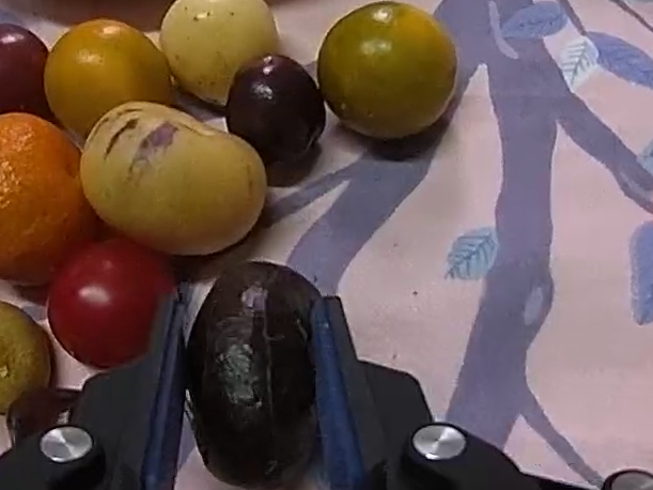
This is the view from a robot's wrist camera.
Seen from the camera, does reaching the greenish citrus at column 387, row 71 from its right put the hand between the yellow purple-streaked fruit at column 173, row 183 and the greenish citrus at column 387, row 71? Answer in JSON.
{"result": "no"}
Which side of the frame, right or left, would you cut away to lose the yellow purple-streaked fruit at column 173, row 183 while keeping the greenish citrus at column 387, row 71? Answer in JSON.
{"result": "left"}
